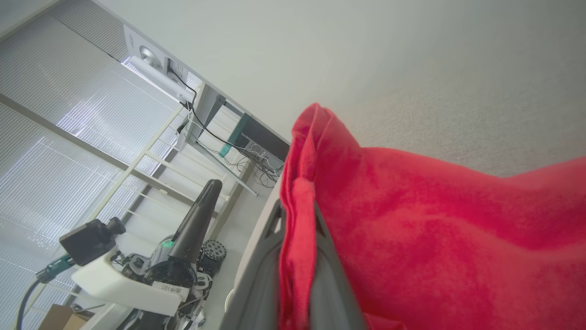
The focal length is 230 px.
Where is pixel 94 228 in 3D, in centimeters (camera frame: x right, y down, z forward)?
(-17.4, 4.0, 19.3)

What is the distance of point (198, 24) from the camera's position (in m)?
0.719

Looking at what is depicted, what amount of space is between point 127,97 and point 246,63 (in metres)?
2.042

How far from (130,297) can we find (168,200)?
8.114ft

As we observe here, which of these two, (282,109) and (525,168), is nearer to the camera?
(525,168)

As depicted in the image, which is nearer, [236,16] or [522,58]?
[522,58]

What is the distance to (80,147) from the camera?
78.51 inches

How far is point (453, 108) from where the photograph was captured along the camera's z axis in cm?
24.3

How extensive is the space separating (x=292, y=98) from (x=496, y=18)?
1.899ft

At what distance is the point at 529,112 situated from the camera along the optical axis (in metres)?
0.173

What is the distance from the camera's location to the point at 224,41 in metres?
0.729

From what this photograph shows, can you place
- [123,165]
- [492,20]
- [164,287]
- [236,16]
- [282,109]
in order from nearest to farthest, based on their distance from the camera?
[164,287]
[492,20]
[236,16]
[282,109]
[123,165]

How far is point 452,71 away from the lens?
0.928 feet

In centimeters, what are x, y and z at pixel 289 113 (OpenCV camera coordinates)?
(-1.5, -26.0, 84.1)

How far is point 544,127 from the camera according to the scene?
0.520ft

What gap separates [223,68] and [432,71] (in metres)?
0.689

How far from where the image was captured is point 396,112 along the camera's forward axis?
0.334 meters

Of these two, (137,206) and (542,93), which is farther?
(137,206)

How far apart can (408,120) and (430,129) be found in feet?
0.164

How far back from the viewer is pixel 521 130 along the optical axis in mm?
171

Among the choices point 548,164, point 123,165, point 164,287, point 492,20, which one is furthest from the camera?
point 123,165

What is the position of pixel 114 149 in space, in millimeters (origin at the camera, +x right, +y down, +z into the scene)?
(-1730, -328, 2144)

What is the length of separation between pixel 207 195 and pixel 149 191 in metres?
2.447
